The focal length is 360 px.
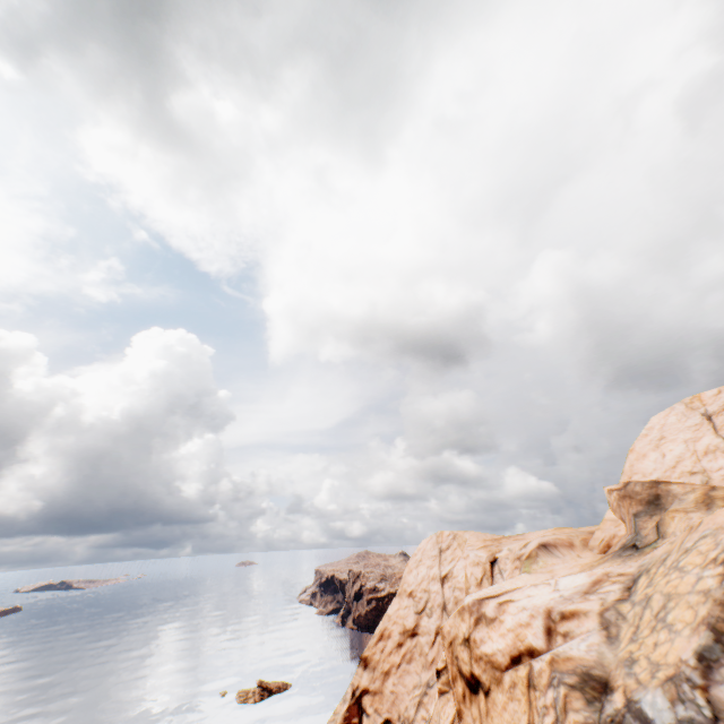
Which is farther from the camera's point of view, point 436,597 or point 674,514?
point 436,597

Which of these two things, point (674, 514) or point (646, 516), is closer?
point (674, 514)

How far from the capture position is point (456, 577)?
49.9 meters

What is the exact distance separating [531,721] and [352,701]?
4915 cm

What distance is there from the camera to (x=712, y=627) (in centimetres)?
1137

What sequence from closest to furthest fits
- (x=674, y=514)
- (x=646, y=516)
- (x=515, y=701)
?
(x=515, y=701) < (x=674, y=514) < (x=646, y=516)

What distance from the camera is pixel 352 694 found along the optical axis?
5197cm

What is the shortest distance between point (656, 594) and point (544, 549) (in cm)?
2522

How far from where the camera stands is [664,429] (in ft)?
119

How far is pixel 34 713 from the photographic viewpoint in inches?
2655

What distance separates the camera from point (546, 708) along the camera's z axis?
14.7m

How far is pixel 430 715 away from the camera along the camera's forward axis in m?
30.4

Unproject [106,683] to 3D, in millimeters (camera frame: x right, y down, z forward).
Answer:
(-55450, 69958, 78688)

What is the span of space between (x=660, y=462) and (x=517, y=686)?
28.4 metres

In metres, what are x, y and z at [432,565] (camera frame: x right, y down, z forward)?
(10.86, 31.18, 55.59)

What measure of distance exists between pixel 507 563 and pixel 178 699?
239ft

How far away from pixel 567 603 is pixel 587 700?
14.5 feet

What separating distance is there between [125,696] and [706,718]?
4004 inches

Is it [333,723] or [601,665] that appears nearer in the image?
[601,665]

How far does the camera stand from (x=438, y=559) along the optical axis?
55.5 m

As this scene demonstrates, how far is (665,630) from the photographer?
12.7 metres

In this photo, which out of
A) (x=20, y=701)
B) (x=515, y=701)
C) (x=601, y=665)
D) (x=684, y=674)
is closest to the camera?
(x=684, y=674)

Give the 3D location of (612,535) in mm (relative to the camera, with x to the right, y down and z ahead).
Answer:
(23643, 16384, 34156)
